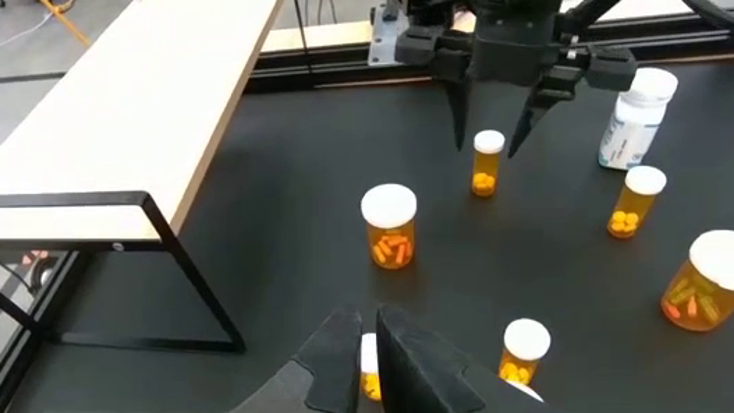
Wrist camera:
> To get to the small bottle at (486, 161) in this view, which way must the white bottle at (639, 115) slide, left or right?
left
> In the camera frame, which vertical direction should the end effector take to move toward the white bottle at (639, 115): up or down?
up
